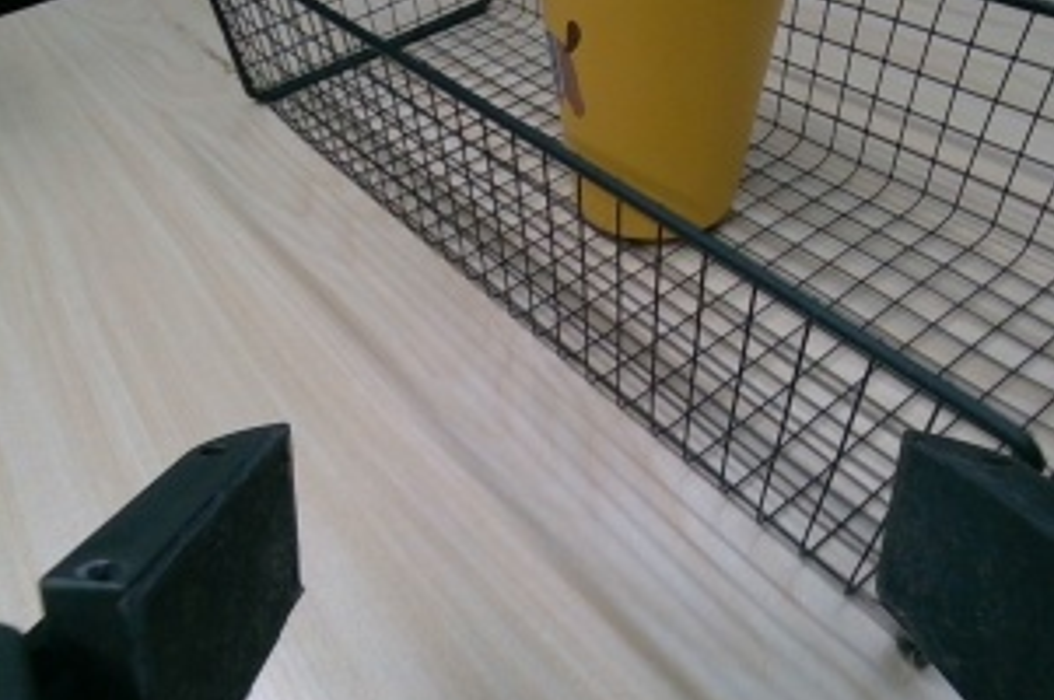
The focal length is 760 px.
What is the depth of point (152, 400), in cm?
24.9
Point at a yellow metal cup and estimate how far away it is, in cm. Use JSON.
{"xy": [667, 96], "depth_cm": 22.4}
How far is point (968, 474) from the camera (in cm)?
7.7
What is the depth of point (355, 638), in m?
0.188
